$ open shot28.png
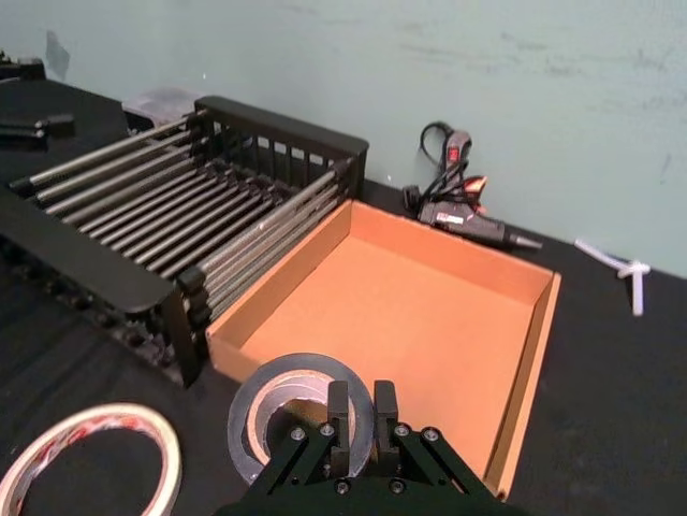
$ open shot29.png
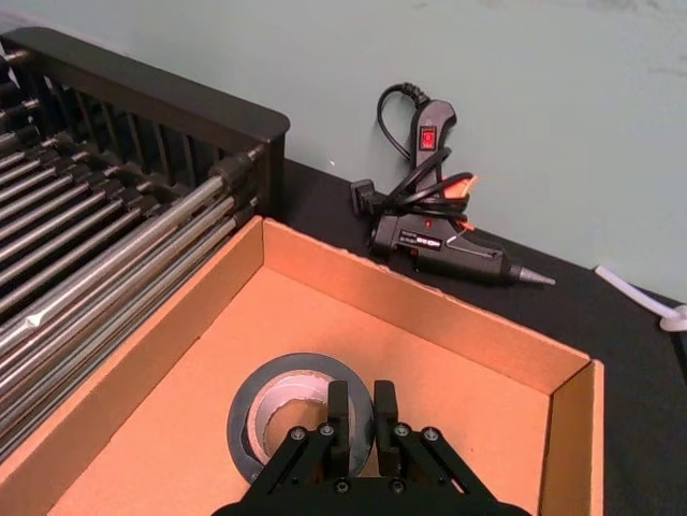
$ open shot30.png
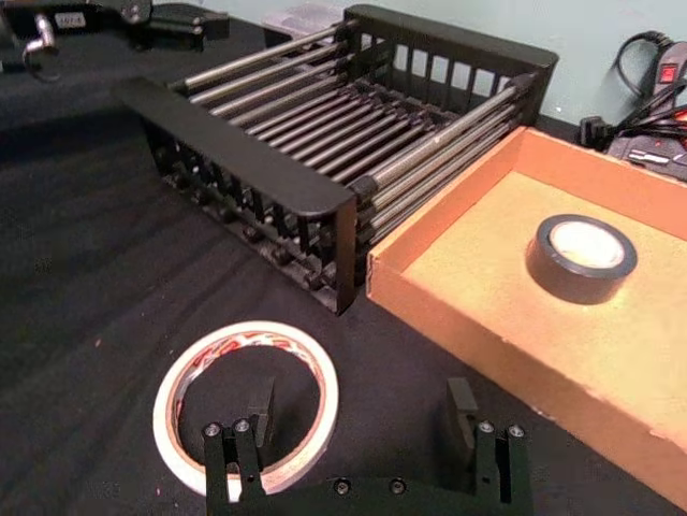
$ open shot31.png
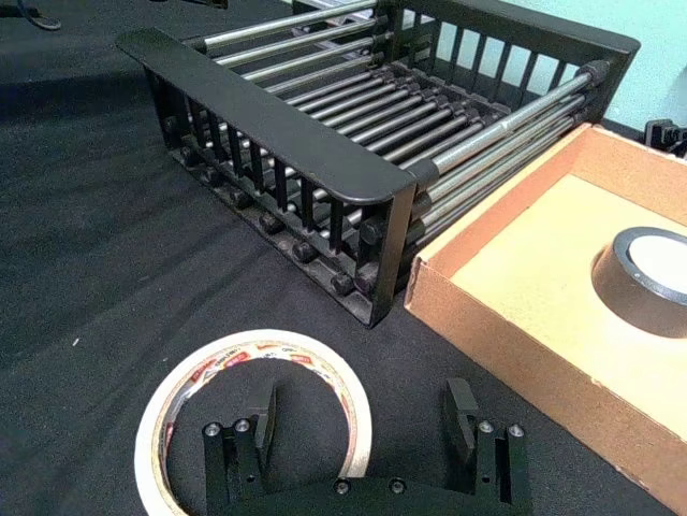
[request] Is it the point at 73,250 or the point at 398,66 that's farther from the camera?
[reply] The point at 398,66
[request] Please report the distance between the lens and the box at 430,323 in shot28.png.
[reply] Around 0.349 meters
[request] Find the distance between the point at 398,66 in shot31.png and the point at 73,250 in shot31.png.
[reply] Around 0.325 meters
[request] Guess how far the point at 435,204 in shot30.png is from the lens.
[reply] Around 0.275 meters
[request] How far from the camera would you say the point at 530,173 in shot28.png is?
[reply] Around 0.428 meters
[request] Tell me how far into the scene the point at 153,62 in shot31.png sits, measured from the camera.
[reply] Around 0.230 meters
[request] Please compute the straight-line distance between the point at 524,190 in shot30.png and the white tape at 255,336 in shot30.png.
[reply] Around 0.247 meters
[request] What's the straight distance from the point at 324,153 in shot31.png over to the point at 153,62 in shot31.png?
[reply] Around 0.133 meters
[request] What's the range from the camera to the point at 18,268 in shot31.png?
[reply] Around 0.235 meters
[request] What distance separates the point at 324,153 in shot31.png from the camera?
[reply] Around 0.169 meters
